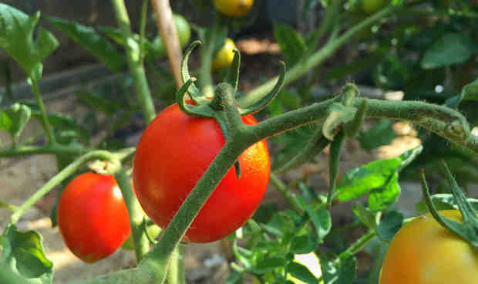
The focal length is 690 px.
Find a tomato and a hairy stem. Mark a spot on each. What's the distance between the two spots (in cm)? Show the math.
Tomato: pixel (186, 165), depth ≈ 21.2 cm
Hairy stem: pixel (313, 59), depth ≈ 39.0 cm
Difference in the image plane ≈ 7.9 cm
Depth difference = 39.0 - 21.2 = 17.8 cm
Total distance = √(difference in the image plane² + depth difference²) = √(7.9² + 17.8²) = 19.5 cm
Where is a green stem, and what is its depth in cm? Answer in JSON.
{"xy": [374, 110], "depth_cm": 18.9}
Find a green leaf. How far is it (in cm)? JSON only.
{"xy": [373, 176], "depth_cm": 26.3}
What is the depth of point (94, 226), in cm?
27.8
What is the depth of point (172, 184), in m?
0.214
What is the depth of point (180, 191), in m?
0.214
